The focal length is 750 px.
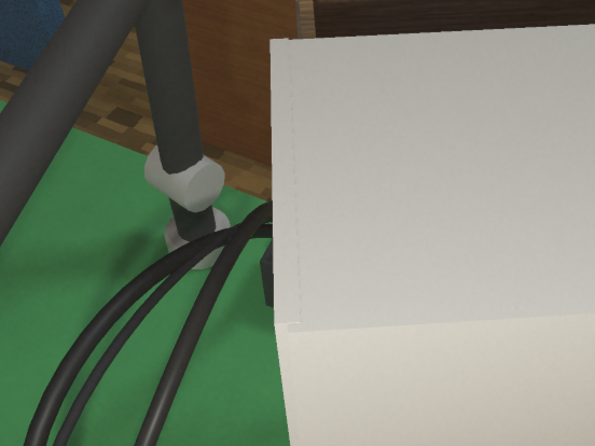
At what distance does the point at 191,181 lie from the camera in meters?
0.801

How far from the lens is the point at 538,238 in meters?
0.268

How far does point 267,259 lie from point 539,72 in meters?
0.506

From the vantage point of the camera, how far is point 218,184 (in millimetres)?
841

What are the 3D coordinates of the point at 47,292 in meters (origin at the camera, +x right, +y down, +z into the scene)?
(-0.294, 0.082, 0.899)

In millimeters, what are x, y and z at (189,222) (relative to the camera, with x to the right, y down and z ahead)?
(-124, -1, 866)

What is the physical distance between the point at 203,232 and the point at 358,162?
60.1 cm

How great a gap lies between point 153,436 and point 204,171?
1.317 feet

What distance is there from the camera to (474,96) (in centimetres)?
32.2

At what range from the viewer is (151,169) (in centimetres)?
82.7

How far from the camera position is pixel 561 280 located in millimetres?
255

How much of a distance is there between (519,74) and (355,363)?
6.10 inches

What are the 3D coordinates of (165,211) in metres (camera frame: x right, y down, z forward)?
(-0.170, -0.015, 0.975)

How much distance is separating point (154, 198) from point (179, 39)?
1.092ft

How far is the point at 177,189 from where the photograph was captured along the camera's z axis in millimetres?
808

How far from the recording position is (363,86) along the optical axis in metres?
0.330

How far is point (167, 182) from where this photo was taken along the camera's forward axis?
815 mm
